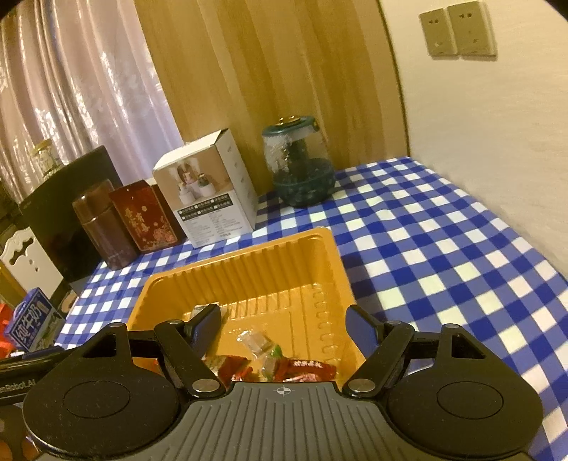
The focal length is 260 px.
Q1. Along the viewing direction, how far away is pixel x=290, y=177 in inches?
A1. Roughly 18.7in

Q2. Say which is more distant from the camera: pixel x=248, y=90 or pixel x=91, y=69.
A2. Pixel x=91, y=69

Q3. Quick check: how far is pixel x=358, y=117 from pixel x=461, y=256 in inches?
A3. Roughly 15.6in

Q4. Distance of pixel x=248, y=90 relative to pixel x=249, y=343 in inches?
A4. Roughly 19.0in

